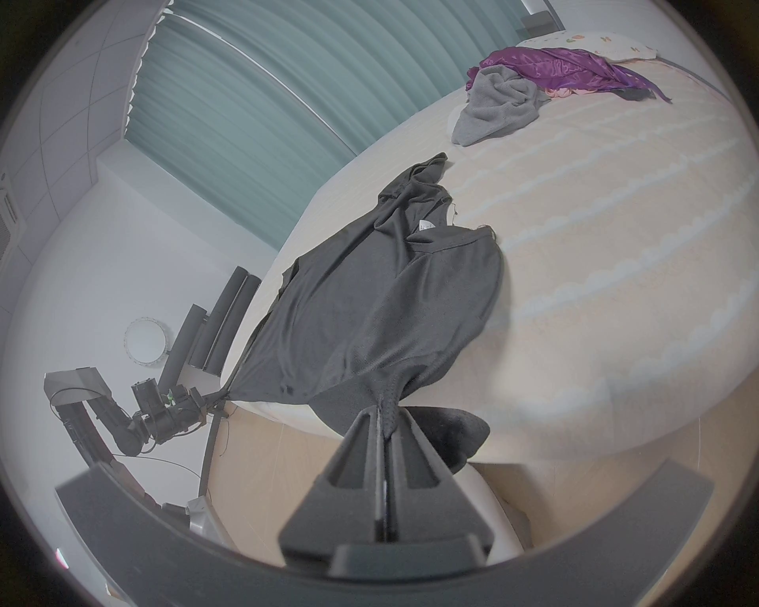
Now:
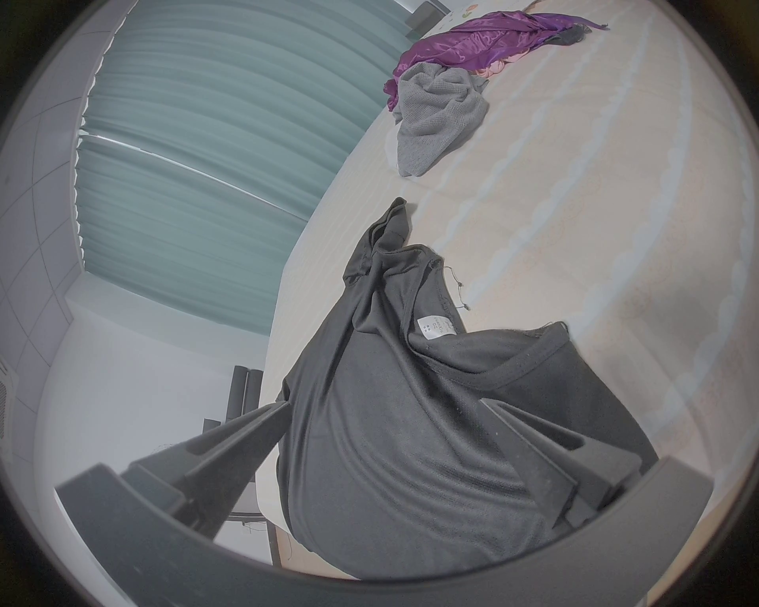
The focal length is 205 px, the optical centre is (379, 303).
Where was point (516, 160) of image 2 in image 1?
[528, 156]
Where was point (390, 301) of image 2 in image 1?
[406, 216]
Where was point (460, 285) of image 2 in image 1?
[456, 214]
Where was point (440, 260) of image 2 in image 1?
[450, 198]
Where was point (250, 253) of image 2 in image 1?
[291, 166]
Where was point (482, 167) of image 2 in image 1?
[506, 153]
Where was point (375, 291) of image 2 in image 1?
[399, 207]
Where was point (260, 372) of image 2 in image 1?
[258, 280]
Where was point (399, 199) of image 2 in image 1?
[442, 154]
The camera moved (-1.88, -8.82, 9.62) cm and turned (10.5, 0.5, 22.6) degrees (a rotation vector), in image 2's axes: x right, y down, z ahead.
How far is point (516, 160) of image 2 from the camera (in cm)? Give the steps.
In image 1: (528, 156)
Lens distortion: too large to triangulate
Depth ≈ 15.8 cm
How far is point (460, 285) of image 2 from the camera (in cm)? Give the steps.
In image 1: (456, 214)
Lens distortion: too large to triangulate
Depth ≈ 18.1 cm
